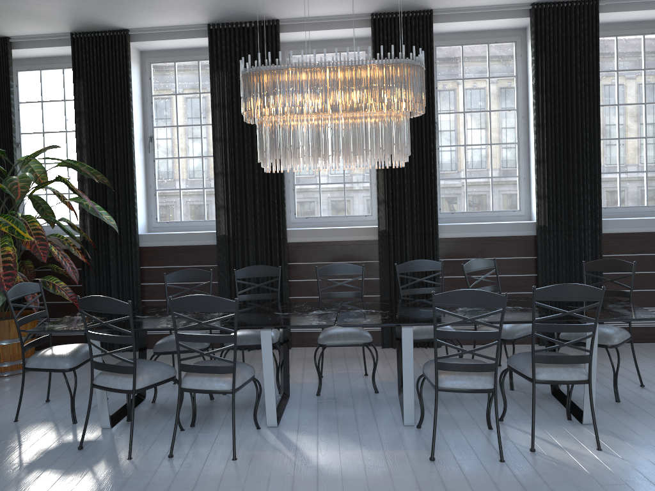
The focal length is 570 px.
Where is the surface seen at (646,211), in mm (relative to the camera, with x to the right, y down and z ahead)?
(3248, -117, 5773)

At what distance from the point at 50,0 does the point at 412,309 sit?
13.3 ft

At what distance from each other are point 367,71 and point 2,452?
10.7 feet

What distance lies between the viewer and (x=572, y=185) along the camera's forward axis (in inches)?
215

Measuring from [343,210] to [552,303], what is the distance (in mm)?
2618

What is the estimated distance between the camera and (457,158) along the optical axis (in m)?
5.95

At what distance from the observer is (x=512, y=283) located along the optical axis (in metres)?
5.59

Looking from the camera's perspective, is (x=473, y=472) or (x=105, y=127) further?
(x=105, y=127)

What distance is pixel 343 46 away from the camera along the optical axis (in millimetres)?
6002

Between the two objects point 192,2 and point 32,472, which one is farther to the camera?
point 192,2

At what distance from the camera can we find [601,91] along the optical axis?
19.1ft

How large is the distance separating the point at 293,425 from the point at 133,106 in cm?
386

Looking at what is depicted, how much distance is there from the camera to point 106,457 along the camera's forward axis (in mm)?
3327

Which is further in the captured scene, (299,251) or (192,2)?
(299,251)

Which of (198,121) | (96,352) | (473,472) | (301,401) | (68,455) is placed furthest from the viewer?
(198,121)

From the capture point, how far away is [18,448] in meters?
3.50

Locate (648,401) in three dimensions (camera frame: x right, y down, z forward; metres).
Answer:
(2.22, 1.24, 3.93)

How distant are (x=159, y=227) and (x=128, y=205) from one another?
20.3 inches

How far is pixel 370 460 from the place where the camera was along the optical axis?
3.17m

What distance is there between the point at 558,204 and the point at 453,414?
2.60m

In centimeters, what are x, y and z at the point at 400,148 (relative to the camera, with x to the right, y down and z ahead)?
(49, -50, 380)

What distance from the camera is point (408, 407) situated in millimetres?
3604

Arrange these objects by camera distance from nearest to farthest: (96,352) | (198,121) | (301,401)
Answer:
(96,352) < (301,401) < (198,121)
